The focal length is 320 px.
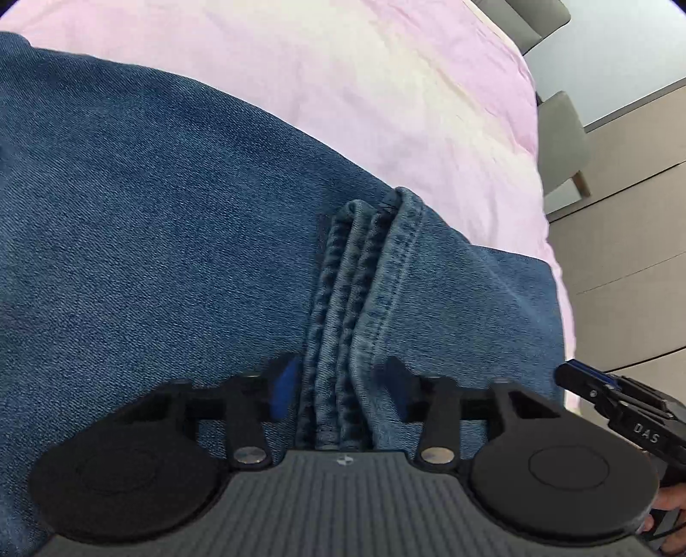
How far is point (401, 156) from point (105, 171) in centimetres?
25.6

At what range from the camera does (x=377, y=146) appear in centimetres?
26.8

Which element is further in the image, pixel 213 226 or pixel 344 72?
pixel 344 72

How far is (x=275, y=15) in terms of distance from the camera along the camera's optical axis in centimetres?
23.7

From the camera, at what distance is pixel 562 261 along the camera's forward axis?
1456 millimetres

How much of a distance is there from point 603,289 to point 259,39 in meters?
1.744

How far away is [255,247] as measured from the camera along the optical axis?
14.7cm

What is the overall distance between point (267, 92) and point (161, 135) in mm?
105

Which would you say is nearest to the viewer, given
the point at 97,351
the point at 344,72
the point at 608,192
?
the point at 97,351

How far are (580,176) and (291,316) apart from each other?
5.733 ft

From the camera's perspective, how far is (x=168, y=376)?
107 mm

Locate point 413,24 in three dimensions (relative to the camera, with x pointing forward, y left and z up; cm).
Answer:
(46.4, -13.9, 51.7)

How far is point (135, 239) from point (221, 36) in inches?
7.81

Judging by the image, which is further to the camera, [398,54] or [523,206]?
[523,206]

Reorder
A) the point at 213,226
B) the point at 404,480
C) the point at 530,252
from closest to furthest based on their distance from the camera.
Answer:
the point at 404,480 < the point at 213,226 < the point at 530,252

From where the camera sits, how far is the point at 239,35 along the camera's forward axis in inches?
7.85

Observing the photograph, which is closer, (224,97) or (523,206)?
(224,97)

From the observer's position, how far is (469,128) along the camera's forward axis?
1.575 feet

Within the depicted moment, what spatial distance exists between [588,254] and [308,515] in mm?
1836

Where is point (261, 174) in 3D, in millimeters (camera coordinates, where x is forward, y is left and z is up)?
(158, 43, 59)

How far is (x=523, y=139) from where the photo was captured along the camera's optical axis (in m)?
0.685

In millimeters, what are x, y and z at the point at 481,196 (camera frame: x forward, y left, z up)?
(393, -187, 120)

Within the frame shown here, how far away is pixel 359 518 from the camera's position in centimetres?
4.4
